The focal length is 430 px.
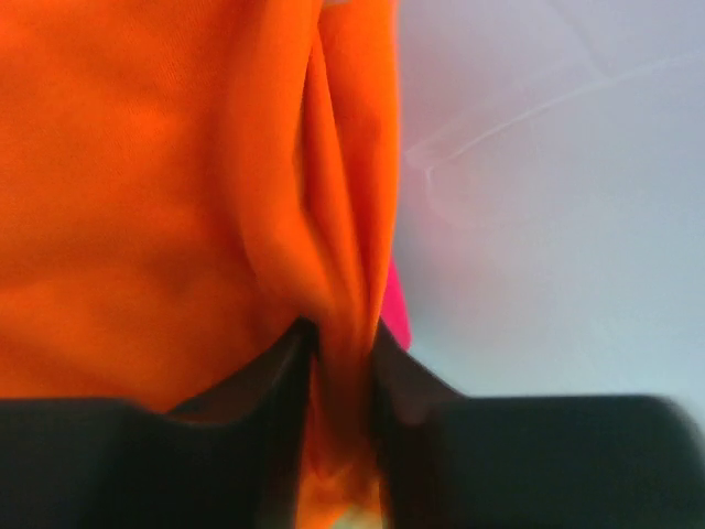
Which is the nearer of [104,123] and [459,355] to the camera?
[104,123]

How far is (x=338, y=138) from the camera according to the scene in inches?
5.01

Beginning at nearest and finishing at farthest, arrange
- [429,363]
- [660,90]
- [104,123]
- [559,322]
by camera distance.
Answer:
[660,90]
[104,123]
[559,322]
[429,363]

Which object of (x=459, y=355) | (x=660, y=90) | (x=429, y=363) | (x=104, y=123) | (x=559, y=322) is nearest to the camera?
(x=660, y=90)

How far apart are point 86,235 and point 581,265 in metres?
0.16

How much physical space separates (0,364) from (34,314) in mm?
17

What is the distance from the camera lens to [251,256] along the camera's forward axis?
0.13 metres

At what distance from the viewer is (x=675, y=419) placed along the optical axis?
0.03 metres

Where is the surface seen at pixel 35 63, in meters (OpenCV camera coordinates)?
(-0.084, -0.054, 0.112)

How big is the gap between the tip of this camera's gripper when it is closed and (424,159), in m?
0.07

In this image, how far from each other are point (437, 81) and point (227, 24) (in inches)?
2.61

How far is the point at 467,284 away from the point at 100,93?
0.16 m

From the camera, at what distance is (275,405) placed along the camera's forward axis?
8.7cm

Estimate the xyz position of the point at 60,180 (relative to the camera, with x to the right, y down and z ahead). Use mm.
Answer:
(-83, -24, 119)

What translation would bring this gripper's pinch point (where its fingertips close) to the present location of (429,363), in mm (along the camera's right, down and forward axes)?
(54, 43, 134)

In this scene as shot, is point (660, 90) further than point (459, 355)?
No

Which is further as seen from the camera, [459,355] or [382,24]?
[459,355]

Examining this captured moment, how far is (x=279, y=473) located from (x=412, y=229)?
0.14 meters

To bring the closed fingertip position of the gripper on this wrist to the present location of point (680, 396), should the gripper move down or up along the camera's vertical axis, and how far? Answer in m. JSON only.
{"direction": "down", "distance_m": 0.028}

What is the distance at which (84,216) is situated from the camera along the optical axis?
12.3cm

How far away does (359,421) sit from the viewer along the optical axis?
128 millimetres

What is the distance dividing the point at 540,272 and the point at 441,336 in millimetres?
97

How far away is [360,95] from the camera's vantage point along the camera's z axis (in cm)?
12.4

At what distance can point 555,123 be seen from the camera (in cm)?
12.2

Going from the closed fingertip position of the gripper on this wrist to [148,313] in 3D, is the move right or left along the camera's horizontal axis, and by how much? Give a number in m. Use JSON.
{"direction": "left", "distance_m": 0.060}

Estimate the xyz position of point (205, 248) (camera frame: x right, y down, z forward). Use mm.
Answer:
(-47, -6, 136)

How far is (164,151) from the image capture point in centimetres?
12.6
